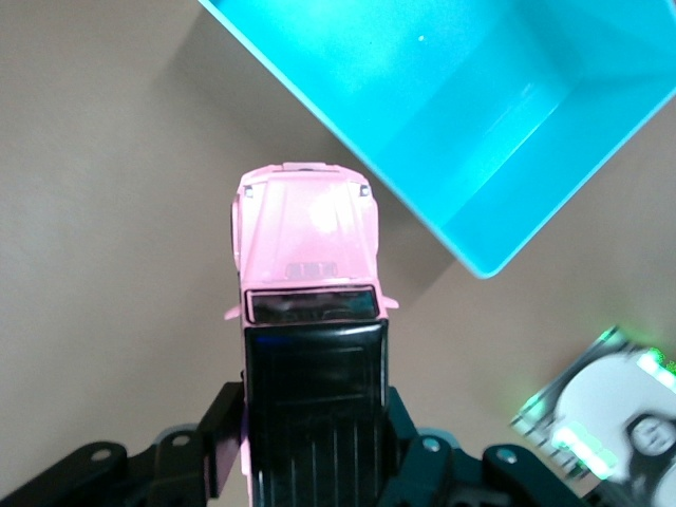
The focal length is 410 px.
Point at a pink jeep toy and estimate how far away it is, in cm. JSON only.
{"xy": [306, 317], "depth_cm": 12.8}
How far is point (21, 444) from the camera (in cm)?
40.3
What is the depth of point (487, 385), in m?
0.484
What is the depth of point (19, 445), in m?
0.403
